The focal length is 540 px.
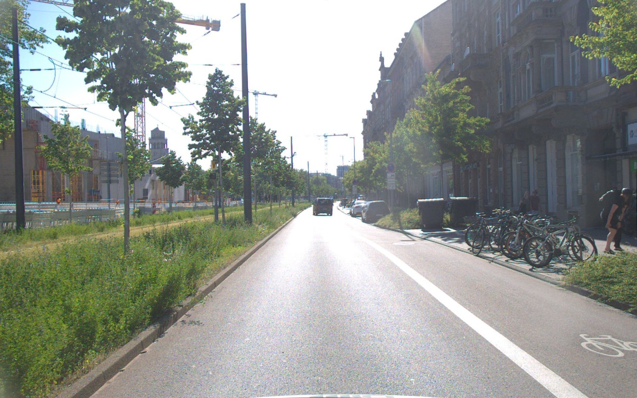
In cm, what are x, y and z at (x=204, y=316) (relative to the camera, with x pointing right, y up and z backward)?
(-157, -152, -707)

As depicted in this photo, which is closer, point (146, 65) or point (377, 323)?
point (377, 323)

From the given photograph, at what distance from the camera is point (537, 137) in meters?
26.3

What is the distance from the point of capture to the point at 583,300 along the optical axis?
27.3 ft

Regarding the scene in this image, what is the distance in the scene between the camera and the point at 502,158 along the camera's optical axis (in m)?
31.5

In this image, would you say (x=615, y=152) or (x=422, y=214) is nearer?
(x=615, y=152)

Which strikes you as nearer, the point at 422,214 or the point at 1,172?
the point at 422,214

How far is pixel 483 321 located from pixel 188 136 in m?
14.2

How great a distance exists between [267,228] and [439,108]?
1212cm

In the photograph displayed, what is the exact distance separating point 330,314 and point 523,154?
25684 mm

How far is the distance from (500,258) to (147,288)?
9.33m

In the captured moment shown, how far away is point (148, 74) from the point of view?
8367mm

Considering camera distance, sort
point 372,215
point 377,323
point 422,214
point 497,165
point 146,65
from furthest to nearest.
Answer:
point 372,215 > point 497,165 > point 422,214 > point 146,65 > point 377,323

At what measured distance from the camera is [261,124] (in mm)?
28569

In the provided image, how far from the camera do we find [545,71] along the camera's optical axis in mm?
26037

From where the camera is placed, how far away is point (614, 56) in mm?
9286

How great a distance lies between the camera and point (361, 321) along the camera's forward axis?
684cm

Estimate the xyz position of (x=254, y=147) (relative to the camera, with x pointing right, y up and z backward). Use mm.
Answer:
(-3688, 2442, -28398)

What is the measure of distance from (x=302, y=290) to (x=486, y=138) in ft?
68.0

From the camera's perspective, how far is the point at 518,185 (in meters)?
30.5

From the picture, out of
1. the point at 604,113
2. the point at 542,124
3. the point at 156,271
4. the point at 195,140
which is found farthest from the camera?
the point at 542,124

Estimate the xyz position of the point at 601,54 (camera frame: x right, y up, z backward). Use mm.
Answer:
(4782, 2309, -9204)

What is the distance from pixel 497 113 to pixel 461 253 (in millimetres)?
20667
